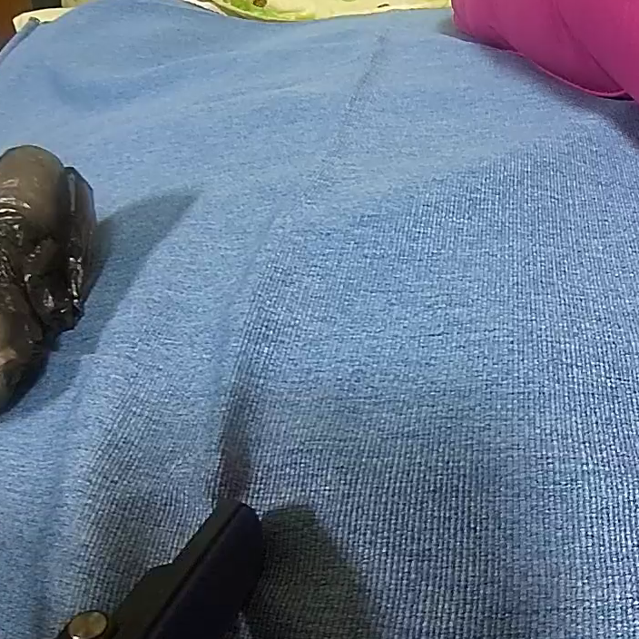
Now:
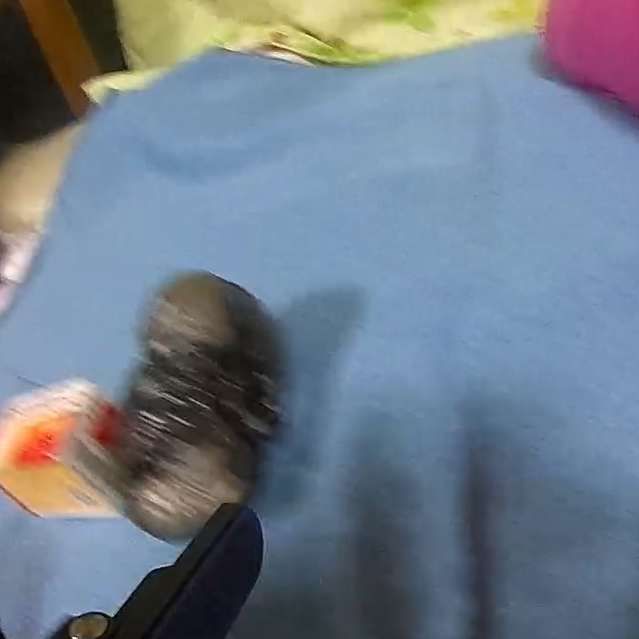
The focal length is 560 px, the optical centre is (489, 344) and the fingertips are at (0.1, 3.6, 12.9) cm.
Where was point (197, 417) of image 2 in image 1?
out of view
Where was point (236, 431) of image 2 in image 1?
[29, 307]
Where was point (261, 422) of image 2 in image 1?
[59, 305]
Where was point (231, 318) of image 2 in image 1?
[58, 198]
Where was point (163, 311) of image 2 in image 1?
out of view
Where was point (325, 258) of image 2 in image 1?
[176, 168]
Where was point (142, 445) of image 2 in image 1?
out of view
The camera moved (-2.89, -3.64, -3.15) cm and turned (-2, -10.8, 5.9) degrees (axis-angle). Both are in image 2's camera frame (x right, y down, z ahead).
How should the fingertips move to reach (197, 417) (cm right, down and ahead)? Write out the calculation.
In image 1: out of view, so can't triangulate
Depth by eye ≈ 18.4 cm
Right of the camera ≈ -10.7 cm
Down from the camera ≈ 2.7 cm
From the fingertips = (right, down, depth) - fingertips = (-10.7, 2.7, 18.4) - (0.1, 3.6, 12.9) = (-10.8, -0.9, 5.5) cm
If I closed now, would that point be between the fingertips? no
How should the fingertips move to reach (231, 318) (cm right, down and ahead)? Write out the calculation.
In image 1: (58, 198)
Lens distortion: too large to triangulate
Depth by eye ≈ 21.1 cm
Right of the camera ≈ -10.5 cm
Down from the camera ≈ -1.1 cm
From the fingertips = (right, down, depth) - fingertips = (-10.5, -1.1, 21.1) - (0.1, 3.6, 12.9) = (-10.6, -4.7, 8.2) cm
If I closed now, would that point be between the fingertips? no
